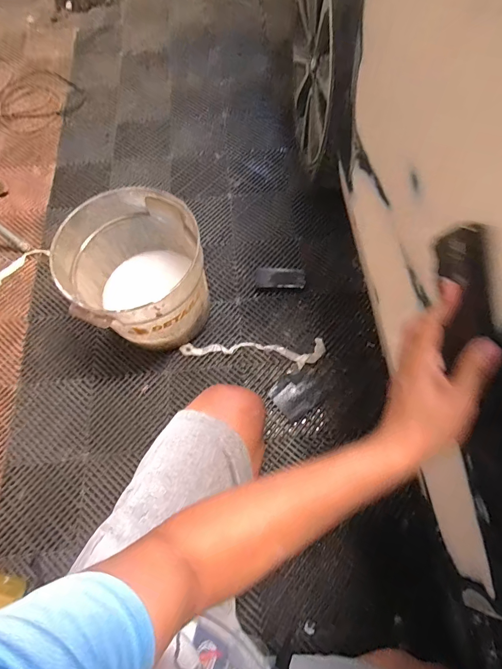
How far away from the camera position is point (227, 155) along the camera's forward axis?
50.90 inches

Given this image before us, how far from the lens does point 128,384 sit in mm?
976

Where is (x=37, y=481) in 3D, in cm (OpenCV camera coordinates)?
(-50.6, 35.1, 88.1)

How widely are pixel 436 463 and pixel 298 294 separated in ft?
2.09

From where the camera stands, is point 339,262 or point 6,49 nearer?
point 339,262

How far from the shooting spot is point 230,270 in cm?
110.3

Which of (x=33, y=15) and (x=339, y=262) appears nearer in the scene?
(x=339, y=262)

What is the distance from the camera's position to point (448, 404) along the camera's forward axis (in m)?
0.32

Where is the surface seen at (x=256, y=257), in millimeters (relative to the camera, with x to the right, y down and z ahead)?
(21, -237, 1128)

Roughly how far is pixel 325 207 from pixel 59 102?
3.551 ft

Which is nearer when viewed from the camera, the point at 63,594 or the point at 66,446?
the point at 63,594

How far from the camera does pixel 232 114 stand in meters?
1.35

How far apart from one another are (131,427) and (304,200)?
0.88m

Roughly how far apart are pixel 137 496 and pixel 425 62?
0.66 metres

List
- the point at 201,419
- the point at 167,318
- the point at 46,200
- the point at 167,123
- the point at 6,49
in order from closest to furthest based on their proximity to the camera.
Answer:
the point at 201,419
the point at 167,318
the point at 46,200
the point at 167,123
the point at 6,49

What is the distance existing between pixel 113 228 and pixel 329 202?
681 mm

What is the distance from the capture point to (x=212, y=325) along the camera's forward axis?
1027 millimetres

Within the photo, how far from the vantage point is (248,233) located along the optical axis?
45.37 inches

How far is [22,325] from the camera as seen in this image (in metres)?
1.05

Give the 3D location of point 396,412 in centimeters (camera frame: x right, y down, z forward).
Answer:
(14.0, 7.5, 34.0)

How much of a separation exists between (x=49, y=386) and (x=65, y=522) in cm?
34.0

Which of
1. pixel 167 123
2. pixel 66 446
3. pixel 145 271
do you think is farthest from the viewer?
pixel 167 123

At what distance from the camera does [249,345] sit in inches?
39.43
